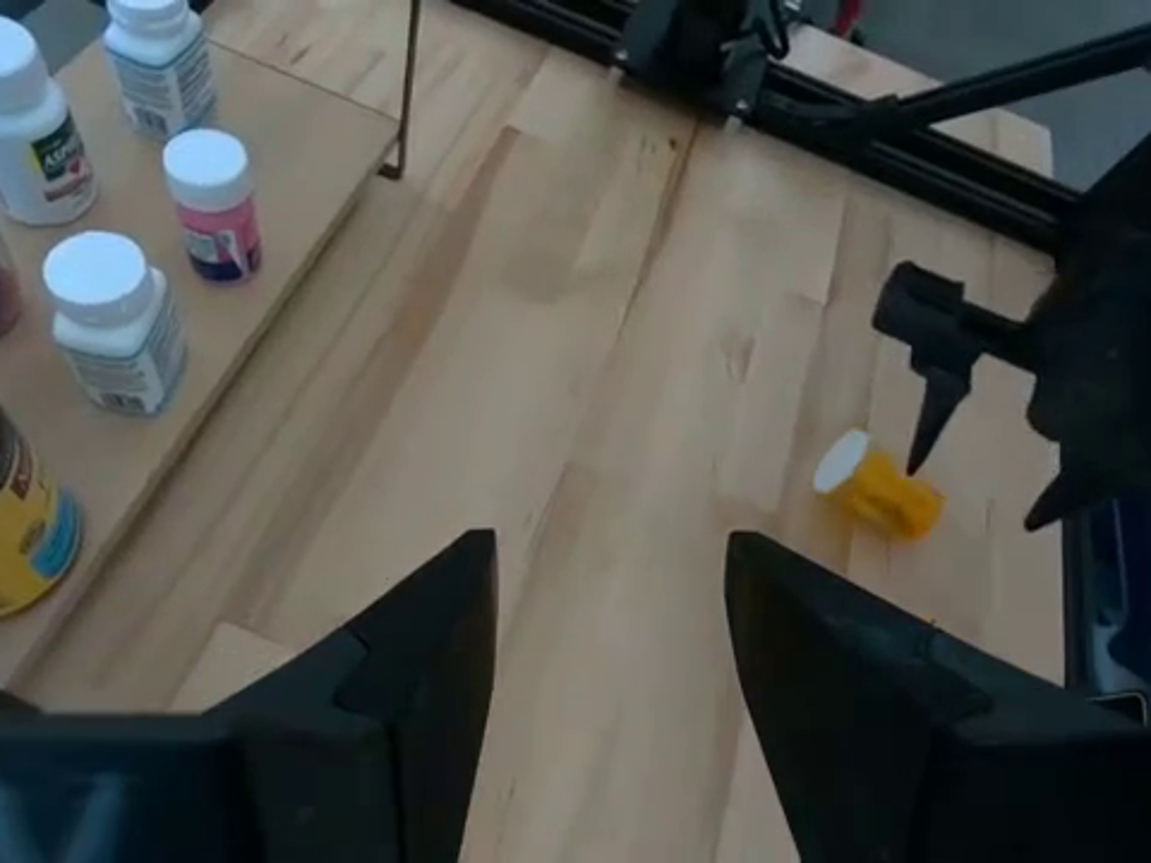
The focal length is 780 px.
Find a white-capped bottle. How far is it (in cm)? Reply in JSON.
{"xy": [154, 34], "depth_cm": 41.5}
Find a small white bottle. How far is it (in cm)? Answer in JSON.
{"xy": [118, 334], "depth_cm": 33.4}
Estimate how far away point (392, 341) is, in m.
0.489
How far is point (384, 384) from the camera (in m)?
0.474
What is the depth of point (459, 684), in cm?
7.6
